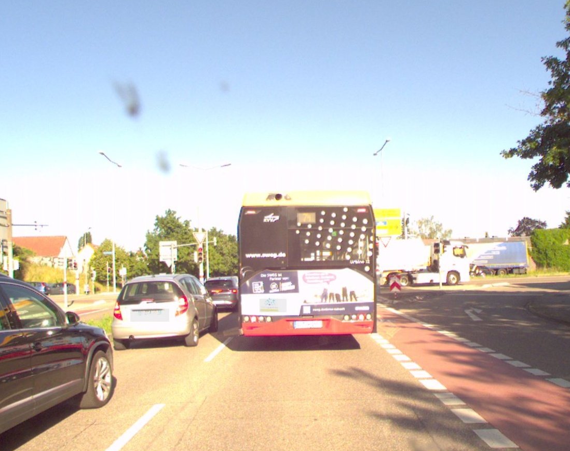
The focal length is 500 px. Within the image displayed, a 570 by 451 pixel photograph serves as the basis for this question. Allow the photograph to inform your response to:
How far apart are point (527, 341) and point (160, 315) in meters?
7.62

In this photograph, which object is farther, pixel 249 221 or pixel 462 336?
pixel 462 336

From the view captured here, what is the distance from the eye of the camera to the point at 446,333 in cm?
1173

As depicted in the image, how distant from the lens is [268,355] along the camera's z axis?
9.17 m

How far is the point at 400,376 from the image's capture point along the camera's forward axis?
7.05m

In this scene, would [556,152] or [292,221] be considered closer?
[292,221]

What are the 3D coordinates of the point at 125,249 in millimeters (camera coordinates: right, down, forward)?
(-22212, 3550, 71473)

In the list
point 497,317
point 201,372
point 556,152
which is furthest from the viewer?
point 497,317

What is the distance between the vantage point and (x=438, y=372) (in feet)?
23.7

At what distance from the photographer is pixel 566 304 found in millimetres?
17305

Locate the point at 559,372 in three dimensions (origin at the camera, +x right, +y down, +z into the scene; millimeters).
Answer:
(4030, 2116, 7084)

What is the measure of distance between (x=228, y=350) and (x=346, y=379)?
339 cm

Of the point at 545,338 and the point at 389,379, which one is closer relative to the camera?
the point at 389,379

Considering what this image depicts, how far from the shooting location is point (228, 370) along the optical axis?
7702mm

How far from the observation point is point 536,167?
14.5 metres

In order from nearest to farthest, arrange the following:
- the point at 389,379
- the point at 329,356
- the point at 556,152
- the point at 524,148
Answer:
the point at 389,379 < the point at 329,356 < the point at 556,152 < the point at 524,148

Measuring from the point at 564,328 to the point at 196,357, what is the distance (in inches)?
358

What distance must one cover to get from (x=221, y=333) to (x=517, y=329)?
7.46m

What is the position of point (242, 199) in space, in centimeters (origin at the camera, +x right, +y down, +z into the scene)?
(-76, -44, 934)

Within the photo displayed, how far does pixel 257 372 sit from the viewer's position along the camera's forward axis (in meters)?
7.50

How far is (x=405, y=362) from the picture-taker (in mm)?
8142

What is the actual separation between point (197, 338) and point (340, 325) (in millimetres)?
3460

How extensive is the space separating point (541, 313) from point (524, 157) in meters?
4.88
